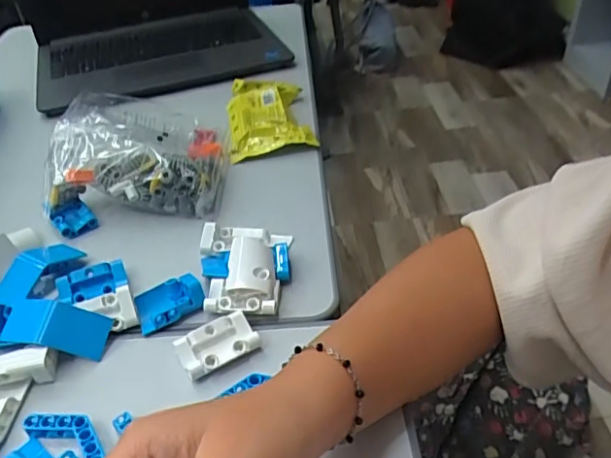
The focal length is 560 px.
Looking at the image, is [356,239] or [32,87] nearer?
[32,87]

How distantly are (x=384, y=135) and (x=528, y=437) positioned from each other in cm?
109.5

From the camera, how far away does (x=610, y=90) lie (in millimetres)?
1710

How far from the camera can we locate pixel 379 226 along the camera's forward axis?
55.20 inches

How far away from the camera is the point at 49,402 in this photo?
34.4cm

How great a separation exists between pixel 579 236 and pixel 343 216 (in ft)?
3.567

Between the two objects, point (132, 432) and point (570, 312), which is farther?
point (570, 312)

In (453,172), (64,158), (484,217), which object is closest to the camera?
(484,217)

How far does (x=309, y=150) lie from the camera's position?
1.817ft

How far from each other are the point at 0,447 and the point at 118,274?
5.62 inches

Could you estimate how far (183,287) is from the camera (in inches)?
15.79

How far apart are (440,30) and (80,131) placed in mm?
2069

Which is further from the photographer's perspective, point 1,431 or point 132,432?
point 1,431

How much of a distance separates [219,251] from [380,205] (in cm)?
106.3

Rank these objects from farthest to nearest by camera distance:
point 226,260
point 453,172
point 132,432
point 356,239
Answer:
point 453,172
point 356,239
point 226,260
point 132,432

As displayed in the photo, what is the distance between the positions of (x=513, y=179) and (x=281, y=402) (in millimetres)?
1404

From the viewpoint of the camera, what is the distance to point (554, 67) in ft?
6.283

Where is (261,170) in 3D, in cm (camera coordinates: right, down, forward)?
(-4.3, -5.8, 54.7)

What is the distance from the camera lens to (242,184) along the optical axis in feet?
1.823

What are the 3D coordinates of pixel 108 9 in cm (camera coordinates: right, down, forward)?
(-25.4, -28.4, 70.9)

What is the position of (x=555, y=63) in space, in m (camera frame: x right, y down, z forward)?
(0.841, -0.559, 1.915)

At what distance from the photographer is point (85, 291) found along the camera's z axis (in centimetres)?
40.6

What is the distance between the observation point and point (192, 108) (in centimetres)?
71.8
